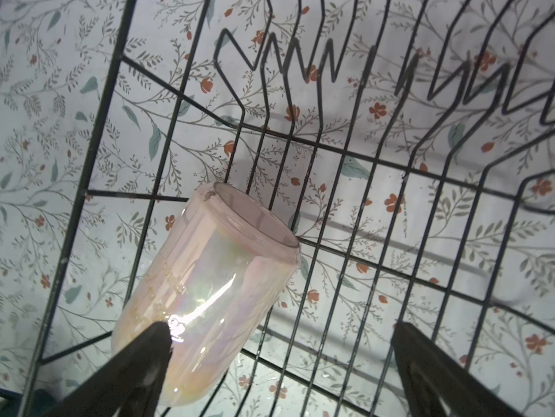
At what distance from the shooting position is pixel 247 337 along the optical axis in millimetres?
156

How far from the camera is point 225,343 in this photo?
14.6cm

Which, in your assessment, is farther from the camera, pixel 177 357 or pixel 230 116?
pixel 230 116

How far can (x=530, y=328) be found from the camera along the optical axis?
178mm

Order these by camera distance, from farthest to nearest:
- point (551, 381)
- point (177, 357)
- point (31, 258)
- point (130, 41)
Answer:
point (31, 258) → point (130, 41) → point (551, 381) → point (177, 357)

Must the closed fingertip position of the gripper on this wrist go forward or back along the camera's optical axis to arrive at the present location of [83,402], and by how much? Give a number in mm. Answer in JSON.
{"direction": "back", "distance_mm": 36}

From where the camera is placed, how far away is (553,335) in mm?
174

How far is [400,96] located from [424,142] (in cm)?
4.5

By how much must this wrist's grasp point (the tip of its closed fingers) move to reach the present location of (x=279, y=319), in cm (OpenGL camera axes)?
(0.1, -5.3, -13.6)

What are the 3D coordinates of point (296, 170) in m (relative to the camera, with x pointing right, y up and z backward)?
(0.019, 0.035, -0.229)

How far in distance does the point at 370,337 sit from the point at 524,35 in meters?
0.27

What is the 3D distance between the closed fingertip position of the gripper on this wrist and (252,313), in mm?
56

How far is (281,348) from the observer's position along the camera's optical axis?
0.23 meters

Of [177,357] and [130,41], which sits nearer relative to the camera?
[177,357]

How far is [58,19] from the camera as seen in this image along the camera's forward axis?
1.072ft

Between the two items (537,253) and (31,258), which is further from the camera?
(31,258)

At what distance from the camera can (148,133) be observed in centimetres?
28.1

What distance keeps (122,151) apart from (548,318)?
442 millimetres

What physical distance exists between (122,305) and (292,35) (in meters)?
0.34

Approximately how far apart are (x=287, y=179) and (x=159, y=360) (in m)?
0.17

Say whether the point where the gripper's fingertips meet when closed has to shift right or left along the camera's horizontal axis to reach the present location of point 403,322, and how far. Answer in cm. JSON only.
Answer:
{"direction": "right", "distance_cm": 4.7}

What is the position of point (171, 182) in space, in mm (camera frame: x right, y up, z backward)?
(-122, 28, -271)

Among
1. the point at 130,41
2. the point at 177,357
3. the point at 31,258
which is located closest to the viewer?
the point at 177,357

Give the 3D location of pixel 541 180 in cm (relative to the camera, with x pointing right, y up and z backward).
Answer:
(20.8, 2.1, -17.7)

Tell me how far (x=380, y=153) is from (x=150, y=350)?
0.681ft

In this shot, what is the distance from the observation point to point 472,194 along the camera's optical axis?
0.621ft

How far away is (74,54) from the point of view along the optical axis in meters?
0.32
